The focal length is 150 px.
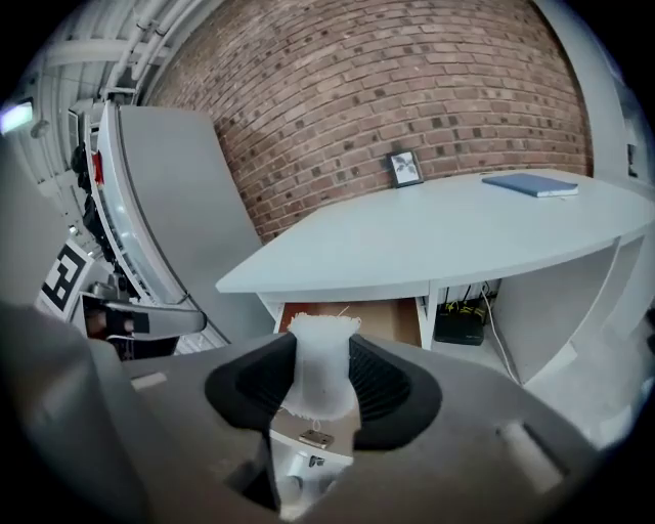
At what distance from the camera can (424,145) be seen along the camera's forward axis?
1.552ft

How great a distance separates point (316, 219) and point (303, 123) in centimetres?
49.0

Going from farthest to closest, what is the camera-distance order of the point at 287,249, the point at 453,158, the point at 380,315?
the point at 453,158 > the point at 380,315 > the point at 287,249

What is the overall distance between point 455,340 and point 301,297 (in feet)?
2.50

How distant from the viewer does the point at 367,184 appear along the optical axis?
62.6 cm

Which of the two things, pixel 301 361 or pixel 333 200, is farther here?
pixel 333 200

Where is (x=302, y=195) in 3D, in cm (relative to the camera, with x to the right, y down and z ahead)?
(-10.9, -33.2, 73.8)

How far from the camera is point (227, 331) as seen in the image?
57.0 centimetres

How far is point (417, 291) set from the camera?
19.7cm

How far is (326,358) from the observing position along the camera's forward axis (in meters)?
0.09

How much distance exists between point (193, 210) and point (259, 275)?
56.4cm

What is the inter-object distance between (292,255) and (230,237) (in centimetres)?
58.0

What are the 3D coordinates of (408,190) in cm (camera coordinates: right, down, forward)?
(28.0, -23.6, 45.0)

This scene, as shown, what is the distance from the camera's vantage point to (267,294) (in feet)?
1.00

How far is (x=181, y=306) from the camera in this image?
1.354 ft

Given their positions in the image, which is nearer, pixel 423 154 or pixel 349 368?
pixel 349 368

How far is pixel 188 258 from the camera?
47.8 centimetres

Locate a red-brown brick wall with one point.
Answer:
(409, 83)
